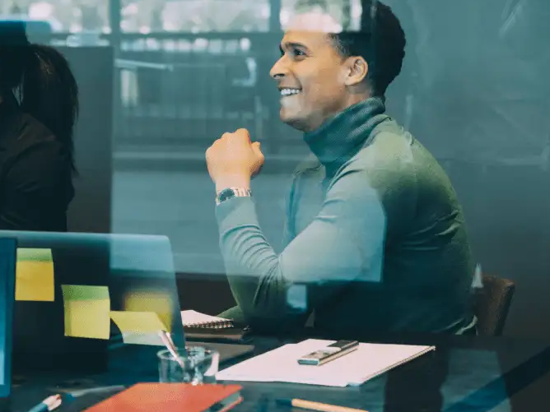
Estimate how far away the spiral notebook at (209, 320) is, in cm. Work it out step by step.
Edges: (181, 318), (232, 319)
Physical span ~ 11.5 cm
Span in the image = sqrt((232 - 181)**2 + (319 - 318)**2) = 51 px
Focal length ~ 1030 px
Distance from the camera = focal length * physical span / span in the image = 1030 * 11.5 / 51 = 232.3 cm
